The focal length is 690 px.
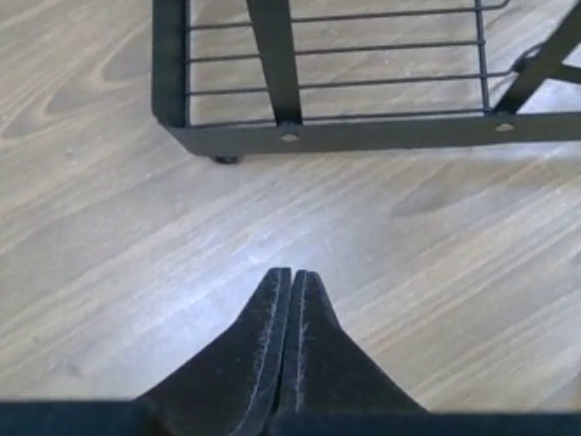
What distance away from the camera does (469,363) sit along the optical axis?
1.121 feet

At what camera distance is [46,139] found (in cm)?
37.6

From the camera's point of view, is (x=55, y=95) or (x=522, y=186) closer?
(x=522, y=186)

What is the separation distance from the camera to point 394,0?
36.9 cm

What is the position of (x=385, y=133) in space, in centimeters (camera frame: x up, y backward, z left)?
(4.1, -33.6, -4.7)

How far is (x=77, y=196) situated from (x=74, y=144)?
29 millimetres

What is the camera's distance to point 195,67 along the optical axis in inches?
14.71

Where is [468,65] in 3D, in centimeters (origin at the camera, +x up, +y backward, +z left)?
(8.2, -36.1, -9.5)

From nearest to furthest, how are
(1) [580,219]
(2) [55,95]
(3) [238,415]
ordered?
(3) [238,415]
(1) [580,219]
(2) [55,95]

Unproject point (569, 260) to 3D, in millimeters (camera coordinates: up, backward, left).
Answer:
(-22, -344, -143)

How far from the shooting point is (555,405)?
33.6cm

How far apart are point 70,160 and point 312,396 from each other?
320mm

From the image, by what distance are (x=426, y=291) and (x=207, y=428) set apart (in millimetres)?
290

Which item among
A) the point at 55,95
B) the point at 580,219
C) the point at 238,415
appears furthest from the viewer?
the point at 55,95

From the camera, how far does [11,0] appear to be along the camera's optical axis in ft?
1.27

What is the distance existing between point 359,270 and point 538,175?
105 mm

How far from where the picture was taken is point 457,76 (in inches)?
14.16

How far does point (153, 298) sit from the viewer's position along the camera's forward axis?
36.0 centimetres

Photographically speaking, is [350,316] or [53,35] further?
[53,35]

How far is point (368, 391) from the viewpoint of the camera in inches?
3.25

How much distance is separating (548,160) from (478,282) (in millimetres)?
74

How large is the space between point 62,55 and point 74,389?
18.0 centimetres
